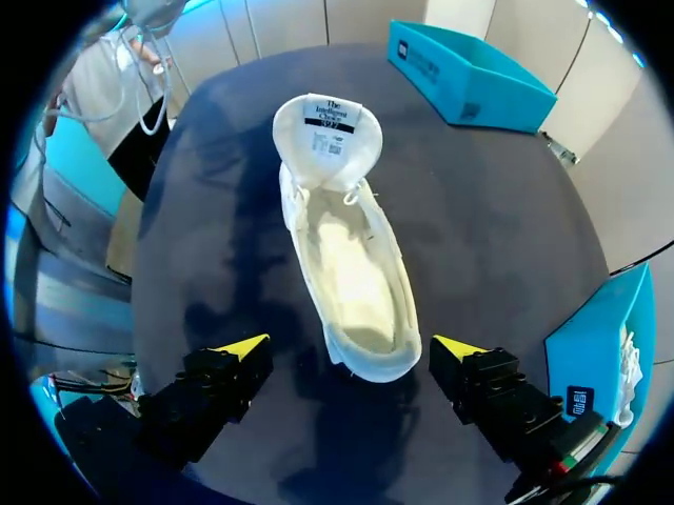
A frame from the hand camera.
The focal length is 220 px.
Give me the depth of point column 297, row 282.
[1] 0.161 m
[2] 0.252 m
2

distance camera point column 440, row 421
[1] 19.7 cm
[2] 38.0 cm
1

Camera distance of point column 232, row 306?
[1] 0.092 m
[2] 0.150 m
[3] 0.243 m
3

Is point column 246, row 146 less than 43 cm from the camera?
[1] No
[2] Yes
2

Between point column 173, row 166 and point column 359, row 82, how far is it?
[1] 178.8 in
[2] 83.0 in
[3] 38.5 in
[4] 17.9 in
4

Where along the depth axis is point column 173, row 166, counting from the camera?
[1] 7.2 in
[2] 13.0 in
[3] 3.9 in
2

